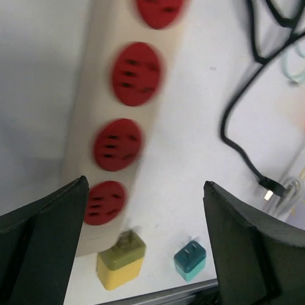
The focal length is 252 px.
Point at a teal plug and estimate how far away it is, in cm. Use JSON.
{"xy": [190, 260], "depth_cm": 34.5}
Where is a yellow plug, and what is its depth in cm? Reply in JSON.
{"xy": [119, 259], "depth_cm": 22.8}
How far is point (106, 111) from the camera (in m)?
0.14
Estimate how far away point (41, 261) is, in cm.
9.0
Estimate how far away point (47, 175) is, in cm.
17.3
